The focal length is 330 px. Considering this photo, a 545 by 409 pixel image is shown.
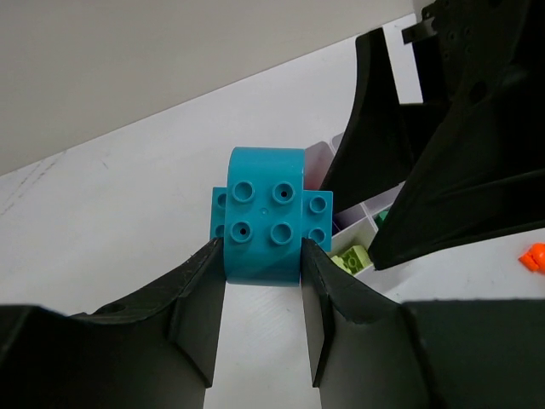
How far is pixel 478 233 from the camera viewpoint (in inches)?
5.66

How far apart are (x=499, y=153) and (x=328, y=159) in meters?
0.277

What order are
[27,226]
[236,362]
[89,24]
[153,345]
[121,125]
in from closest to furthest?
[153,345]
[236,362]
[89,24]
[27,226]
[121,125]

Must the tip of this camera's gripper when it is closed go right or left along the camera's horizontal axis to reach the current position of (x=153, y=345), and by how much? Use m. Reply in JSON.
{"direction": "left", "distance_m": 0.017}

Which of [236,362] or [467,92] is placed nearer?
[467,92]

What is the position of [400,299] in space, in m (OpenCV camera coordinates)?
(0.168, 0.120, 0.442)

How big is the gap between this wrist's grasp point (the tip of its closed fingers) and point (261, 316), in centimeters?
30.3

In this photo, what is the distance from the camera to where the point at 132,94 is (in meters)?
0.539

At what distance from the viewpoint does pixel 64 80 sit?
1.516ft

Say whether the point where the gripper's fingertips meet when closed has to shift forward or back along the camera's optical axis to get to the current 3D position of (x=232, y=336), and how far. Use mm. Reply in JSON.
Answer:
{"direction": "forward", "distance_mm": 264}

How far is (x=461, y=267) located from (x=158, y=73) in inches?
21.57

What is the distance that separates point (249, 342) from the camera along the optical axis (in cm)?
41.1

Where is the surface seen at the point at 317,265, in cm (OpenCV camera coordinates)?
(1.4, 1.8, 10.7)

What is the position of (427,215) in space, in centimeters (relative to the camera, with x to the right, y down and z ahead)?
(6.6, 0.3, 14.5)

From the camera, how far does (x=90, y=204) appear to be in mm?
502

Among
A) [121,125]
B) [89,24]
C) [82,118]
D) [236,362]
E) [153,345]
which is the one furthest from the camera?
[121,125]

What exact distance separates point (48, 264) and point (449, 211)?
19.68 inches

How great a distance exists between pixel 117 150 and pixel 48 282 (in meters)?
0.230

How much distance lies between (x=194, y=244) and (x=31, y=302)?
21.9 cm

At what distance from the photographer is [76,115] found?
0.512 meters

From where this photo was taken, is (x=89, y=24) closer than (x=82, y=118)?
Yes

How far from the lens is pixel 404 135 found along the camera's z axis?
219 mm

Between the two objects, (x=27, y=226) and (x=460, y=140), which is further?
(x=27, y=226)

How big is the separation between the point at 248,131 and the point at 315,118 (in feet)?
0.411

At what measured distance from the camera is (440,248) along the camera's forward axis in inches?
5.79

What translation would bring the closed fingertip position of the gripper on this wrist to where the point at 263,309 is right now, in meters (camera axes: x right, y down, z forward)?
(-0.009, 0.114, 0.282)

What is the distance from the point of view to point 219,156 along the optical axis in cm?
55.5
